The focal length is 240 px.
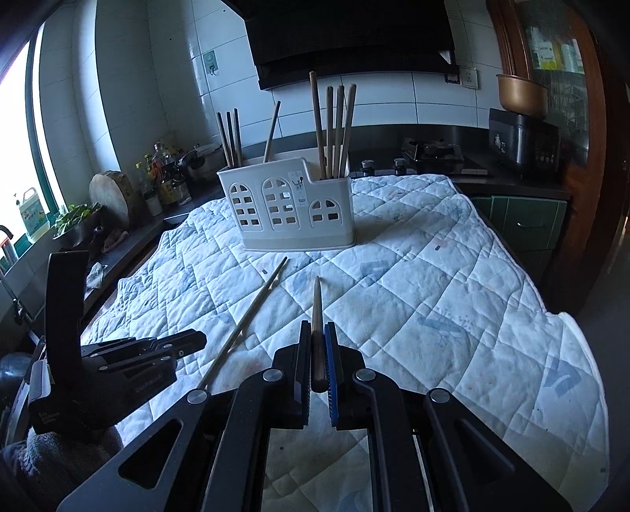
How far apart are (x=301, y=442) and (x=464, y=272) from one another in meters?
0.27

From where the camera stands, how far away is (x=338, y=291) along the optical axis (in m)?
0.29

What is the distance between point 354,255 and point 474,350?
0.21 meters

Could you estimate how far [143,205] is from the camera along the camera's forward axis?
0.85 m

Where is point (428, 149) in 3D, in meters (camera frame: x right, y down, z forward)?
(0.416, -0.434, 0.737)

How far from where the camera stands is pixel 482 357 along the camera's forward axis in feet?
0.58

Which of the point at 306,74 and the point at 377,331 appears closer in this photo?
the point at 377,331

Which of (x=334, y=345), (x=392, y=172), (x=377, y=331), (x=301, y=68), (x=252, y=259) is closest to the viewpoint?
(x=334, y=345)

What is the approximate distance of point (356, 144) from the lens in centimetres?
101.6

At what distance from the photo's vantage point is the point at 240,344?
0.25 metres

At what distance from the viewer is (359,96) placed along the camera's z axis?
0.89m

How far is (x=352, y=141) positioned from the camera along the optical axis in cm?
101.1

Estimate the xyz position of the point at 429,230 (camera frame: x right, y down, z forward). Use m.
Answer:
(0.187, -0.060, 0.359)

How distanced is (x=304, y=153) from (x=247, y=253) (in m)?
0.19

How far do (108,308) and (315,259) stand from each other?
0.44 m

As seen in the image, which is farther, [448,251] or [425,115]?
[425,115]

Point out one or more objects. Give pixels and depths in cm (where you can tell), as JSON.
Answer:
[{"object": "round wooden board", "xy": [110, 197], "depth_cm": 69.4}, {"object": "holder", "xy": [284, 221], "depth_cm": 35.2}, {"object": "black cooker", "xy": [524, 142]}]

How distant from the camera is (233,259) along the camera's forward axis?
0.39 m
